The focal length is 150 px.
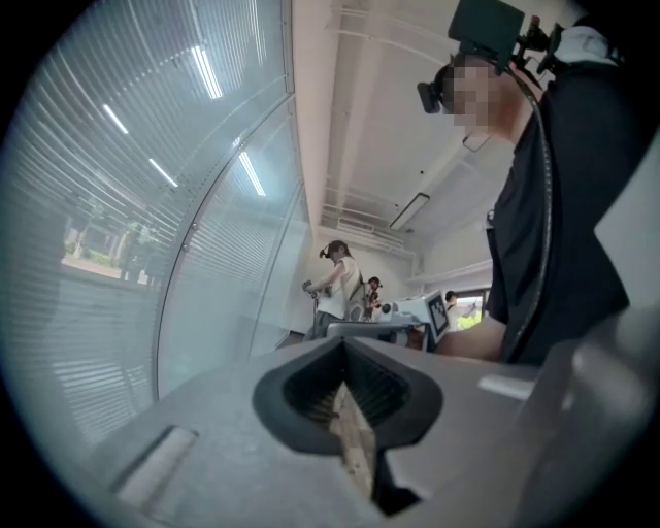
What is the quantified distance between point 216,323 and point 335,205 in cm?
399.0

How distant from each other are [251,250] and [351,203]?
3.40m

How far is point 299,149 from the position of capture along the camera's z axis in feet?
4.59

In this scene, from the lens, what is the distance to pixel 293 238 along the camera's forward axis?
89.40 inches

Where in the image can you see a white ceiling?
(352, 103)

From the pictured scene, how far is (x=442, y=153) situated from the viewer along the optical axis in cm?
193.1

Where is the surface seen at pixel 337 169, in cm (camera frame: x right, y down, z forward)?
(8.1, -204.0, 310.0)

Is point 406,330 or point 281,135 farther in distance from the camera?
point 281,135

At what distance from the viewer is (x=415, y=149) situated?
82.22 inches

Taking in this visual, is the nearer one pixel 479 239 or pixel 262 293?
pixel 262 293

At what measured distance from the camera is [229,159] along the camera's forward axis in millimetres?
610

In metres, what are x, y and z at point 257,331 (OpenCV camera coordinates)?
(-0.850, 0.763, 1.544)

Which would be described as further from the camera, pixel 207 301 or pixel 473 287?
pixel 473 287

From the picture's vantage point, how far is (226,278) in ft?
2.89

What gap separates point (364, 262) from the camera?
14.008 ft

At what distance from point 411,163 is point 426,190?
1.890 ft

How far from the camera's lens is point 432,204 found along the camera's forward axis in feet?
9.65

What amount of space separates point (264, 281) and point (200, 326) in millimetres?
896
